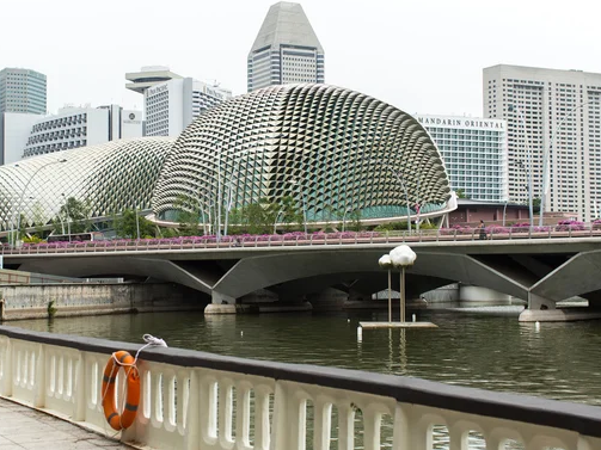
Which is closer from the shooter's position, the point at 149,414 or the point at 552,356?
the point at 149,414

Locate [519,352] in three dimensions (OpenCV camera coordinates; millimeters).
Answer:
(8949, 5235, 37977)

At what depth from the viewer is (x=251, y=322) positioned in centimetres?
6194

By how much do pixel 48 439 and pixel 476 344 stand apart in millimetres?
34231

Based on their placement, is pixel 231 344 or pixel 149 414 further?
pixel 231 344

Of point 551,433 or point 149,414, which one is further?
point 149,414

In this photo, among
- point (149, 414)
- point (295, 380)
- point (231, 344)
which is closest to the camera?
point (295, 380)

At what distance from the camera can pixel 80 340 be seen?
11246mm

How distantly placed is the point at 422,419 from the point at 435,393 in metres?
0.32

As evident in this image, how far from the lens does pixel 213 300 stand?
7718 cm

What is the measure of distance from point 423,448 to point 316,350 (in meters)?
34.0

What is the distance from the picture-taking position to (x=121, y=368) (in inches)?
392

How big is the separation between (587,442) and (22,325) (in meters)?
57.6

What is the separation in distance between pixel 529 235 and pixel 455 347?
18820mm

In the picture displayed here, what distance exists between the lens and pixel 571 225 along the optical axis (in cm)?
5638

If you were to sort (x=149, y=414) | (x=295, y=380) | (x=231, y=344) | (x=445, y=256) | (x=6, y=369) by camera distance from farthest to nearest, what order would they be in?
1. (x=445, y=256)
2. (x=231, y=344)
3. (x=6, y=369)
4. (x=149, y=414)
5. (x=295, y=380)

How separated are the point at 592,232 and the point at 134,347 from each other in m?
47.4

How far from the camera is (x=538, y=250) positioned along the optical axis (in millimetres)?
56780

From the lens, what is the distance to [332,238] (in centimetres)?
6705

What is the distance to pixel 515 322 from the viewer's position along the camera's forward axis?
58472 millimetres

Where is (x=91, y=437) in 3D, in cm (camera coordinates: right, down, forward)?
(-231, 235, 1015)

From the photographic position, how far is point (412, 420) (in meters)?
6.38

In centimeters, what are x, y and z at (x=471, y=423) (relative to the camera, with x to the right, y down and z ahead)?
(108, 125, 585)
